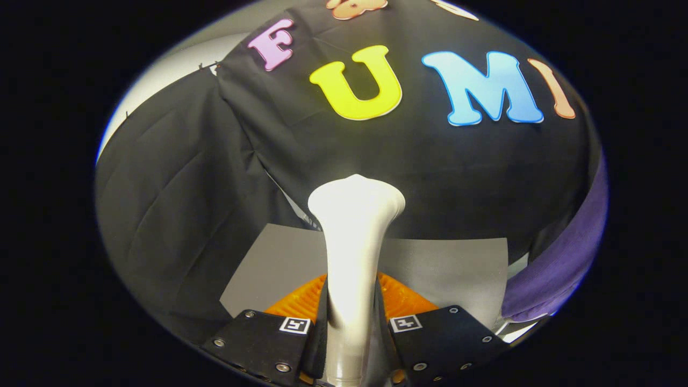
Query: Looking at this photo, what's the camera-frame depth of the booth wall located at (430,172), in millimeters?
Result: roughly 590 mm
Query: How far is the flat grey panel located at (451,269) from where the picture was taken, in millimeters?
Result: roughly 171 mm
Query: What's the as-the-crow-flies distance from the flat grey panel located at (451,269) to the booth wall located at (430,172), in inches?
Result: roughly 19.8 in
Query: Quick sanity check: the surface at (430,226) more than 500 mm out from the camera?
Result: yes
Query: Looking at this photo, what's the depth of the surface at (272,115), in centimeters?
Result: roughly 63.2 cm
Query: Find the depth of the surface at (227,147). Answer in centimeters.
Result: roughly 66.0 cm
